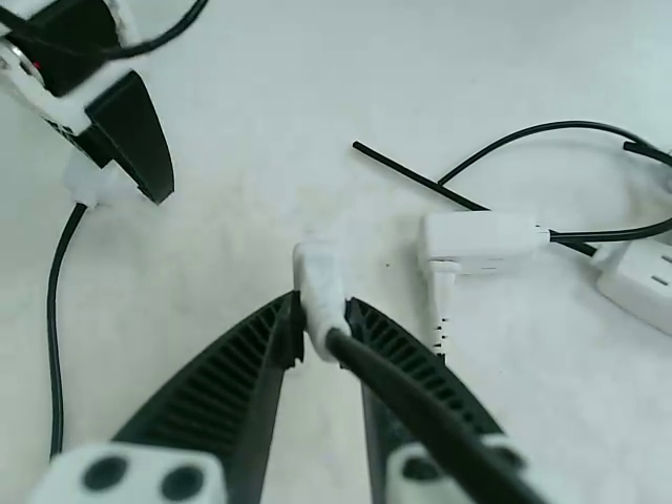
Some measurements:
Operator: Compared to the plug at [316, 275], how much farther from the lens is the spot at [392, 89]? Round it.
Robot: 16 cm
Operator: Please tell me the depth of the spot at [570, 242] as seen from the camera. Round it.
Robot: 22 cm
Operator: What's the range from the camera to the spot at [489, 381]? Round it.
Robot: 20 cm
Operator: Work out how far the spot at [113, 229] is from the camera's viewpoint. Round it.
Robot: 26 cm
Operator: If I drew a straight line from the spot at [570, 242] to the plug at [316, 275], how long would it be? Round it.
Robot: 15 cm
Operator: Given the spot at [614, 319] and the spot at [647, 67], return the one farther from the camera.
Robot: the spot at [647, 67]
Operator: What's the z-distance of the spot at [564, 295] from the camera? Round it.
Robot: 22 cm
